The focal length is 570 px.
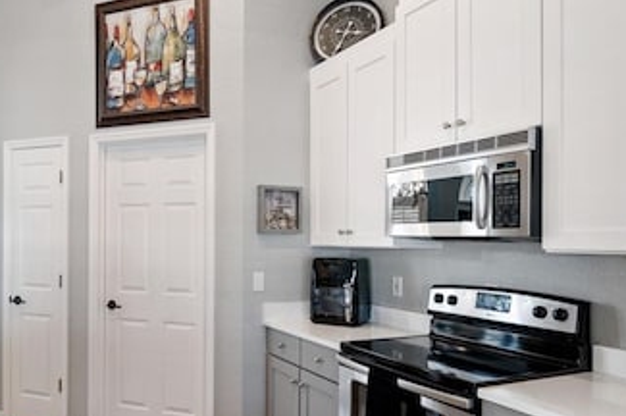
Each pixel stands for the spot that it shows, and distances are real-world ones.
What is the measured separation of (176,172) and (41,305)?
4.69 ft

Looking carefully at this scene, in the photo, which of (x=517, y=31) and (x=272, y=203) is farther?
(x=272, y=203)

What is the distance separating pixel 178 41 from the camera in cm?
360

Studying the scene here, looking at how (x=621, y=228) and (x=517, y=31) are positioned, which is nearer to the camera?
(x=621, y=228)

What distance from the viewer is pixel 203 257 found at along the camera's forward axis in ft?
11.6

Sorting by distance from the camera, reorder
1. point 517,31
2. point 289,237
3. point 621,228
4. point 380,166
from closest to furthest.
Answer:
point 621,228 → point 517,31 → point 380,166 → point 289,237

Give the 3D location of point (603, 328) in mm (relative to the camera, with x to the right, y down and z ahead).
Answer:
(1091, 468, 2396)

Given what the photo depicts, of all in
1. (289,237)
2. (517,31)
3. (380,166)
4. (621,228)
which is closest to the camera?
(621,228)

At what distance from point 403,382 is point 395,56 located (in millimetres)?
1560

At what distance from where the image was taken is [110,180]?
3.78 metres

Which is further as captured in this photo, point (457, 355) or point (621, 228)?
point (457, 355)

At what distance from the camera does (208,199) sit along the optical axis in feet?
11.5

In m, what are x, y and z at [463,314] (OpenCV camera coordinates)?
(0.69, 0.51, 2.84)

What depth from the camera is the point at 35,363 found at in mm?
3840

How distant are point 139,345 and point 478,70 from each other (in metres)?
2.65

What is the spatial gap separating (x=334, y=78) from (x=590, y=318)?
1.83 m

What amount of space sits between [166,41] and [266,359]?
2124mm

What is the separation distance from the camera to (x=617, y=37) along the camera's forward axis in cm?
198

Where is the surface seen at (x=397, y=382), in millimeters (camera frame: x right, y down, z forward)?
(321, 700, 2345)

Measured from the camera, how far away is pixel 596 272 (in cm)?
244

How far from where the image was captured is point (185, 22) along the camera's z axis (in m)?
3.60

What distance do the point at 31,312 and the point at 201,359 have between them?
141cm

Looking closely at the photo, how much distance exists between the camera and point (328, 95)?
3479mm
